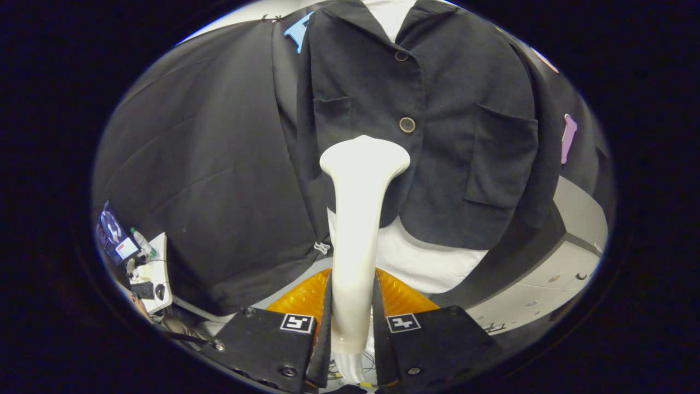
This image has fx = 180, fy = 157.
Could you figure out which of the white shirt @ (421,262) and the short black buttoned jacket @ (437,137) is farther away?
Ranking the white shirt @ (421,262) and the short black buttoned jacket @ (437,137) by depth, the farther comes out as the white shirt.

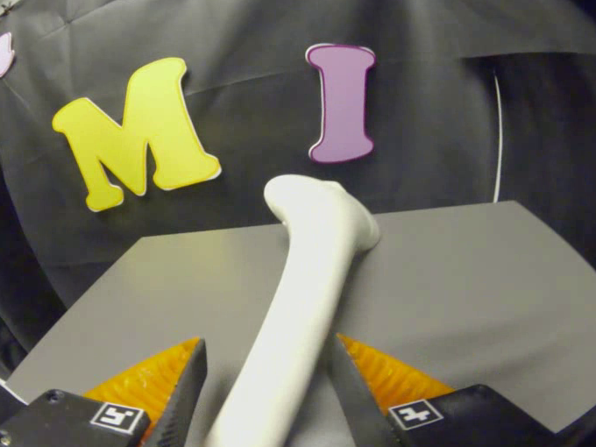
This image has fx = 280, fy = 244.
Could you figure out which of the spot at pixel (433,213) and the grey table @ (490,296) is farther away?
Ranking the spot at pixel (433,213) and the grey table @ (490,296) by depth, the farther comes out as the spot at pixel (433,213).

